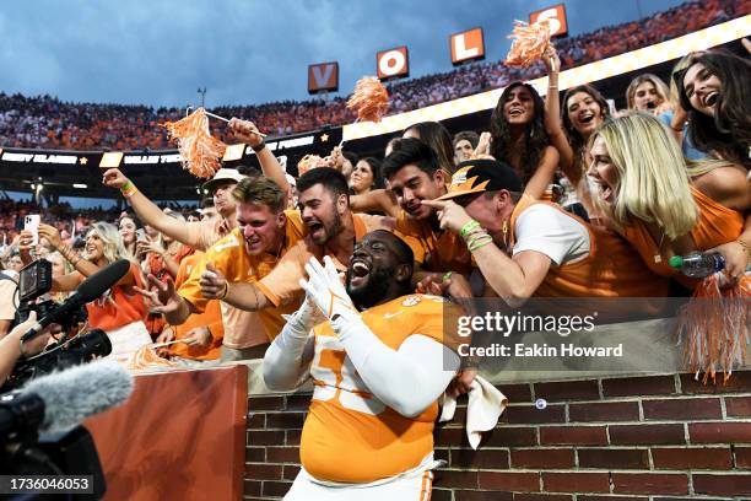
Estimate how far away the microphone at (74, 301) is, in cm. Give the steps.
Edge pixels: (23, 342), (128, 260)
Real span parallel to the image plane ~ 40.3 cm
Span in pixels = sqrt((128 - 23)**2 + (342 - 260)**2) = 133 px
Focal length ~ 590 px
Distance from the camera = focal length * real span / span in pixels = 590 * 40.3 / 133 = 178.8 cm
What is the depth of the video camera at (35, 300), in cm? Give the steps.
Edge pixels: (14, 314), (86, 314)
Real span parallel to the image plane ~ 25.3 cm
Span in pixels = 86 - 14 = 72 px
Distance from the camera = focal length * real span / span in pixels = 590 * 25.3 / 72 = 207.3 cm
